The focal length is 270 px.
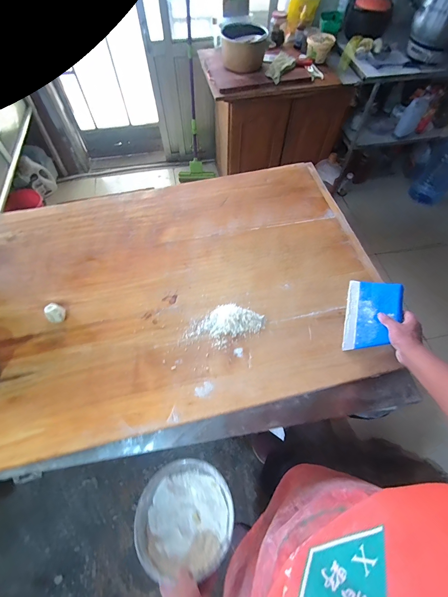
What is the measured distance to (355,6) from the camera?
1577 millimetres

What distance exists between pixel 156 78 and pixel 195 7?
19.08 inches

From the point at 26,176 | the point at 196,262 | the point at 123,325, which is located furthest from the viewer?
the point at 26,176

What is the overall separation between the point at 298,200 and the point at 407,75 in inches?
57.79

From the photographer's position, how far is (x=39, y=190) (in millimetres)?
2110

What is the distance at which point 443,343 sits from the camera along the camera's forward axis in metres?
1.849

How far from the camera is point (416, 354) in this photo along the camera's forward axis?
1.714 feet

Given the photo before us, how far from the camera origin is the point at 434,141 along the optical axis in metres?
2.116

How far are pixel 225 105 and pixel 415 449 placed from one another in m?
2.081

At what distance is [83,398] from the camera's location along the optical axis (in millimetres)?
615

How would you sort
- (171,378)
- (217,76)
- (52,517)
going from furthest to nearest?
(217,76) → (52,517) → (171,378)

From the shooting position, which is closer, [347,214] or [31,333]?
[31,333]

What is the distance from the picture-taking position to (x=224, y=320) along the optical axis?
69.1 centimetres

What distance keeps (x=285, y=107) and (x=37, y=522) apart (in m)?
2.387

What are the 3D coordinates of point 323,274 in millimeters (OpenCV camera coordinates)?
(281, -67, 776)

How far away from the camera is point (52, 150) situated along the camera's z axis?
2.061 metres

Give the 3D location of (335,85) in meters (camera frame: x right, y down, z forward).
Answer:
(0.603, -1.155, 1.490)

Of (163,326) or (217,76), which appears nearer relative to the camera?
(163,326)

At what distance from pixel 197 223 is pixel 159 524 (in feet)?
2.542

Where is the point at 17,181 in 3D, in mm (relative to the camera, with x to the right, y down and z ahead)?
(-1441, -819, 1920)

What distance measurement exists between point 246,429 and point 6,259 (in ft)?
2.712

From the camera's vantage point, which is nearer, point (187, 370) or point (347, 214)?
point (187, 370)

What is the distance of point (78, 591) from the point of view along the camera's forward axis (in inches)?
41.94
